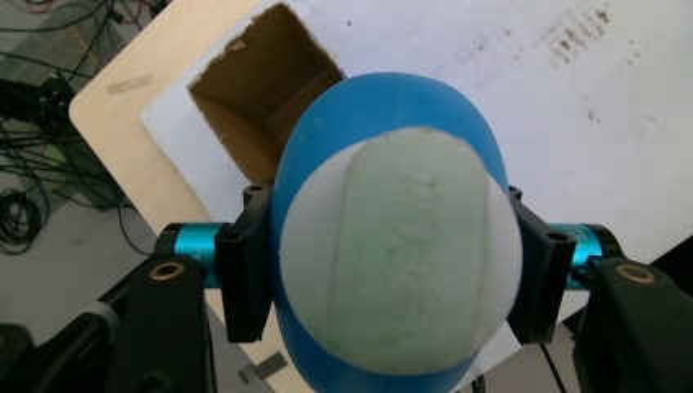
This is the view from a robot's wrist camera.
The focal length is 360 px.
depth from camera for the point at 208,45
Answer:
approximately 17.5 inches
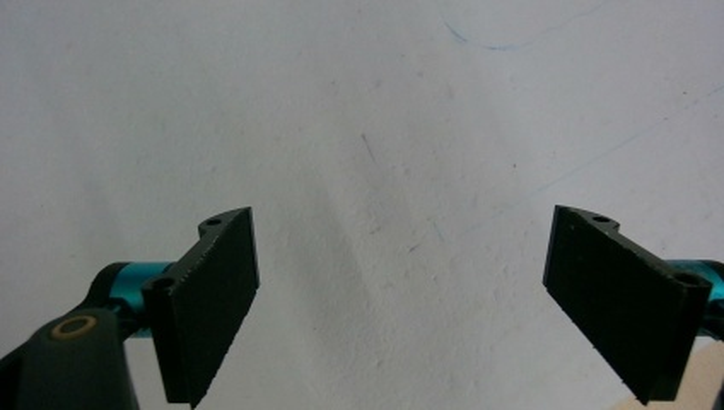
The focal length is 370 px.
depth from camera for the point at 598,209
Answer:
approximately 7.8 inches
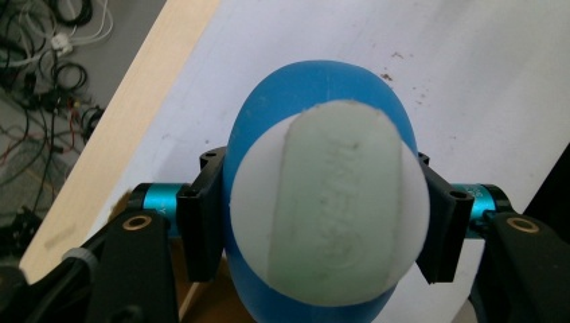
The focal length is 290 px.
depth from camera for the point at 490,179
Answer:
approximately 15.0 inches
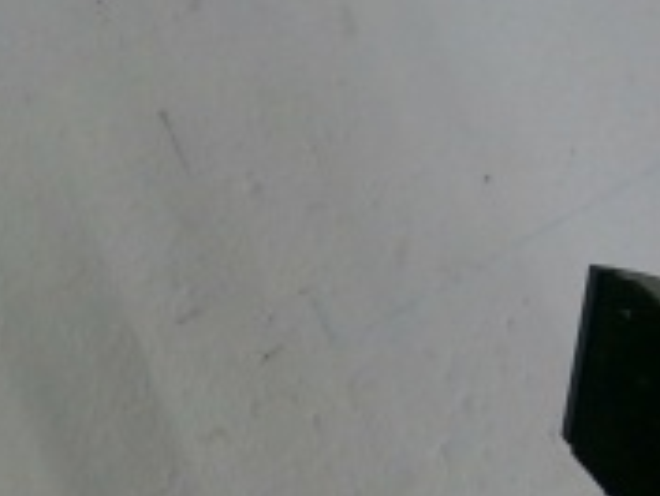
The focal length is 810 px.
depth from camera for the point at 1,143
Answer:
approximately 6.6 inches
